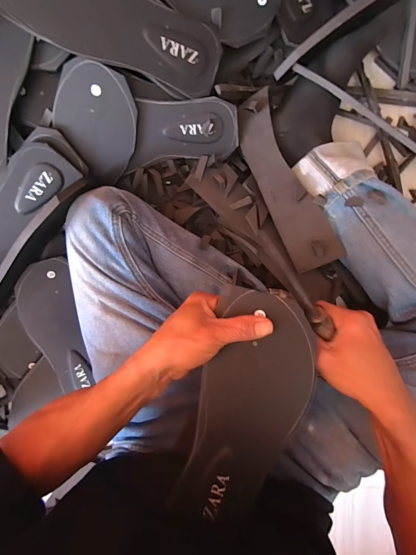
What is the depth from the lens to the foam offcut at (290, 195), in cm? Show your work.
Edges: (246, 100), (324, 265)
Physical span across the line of sight ~ 26.1 cm
Span in pixels = sqrt((324 - 246)**2 + (265 - 100)**2) = 183 px
Focal length ~ 280 px
Distance from the camera = focal length * physical span / span in pixels = 280 * 26.1 / 183 = 39.9 cm
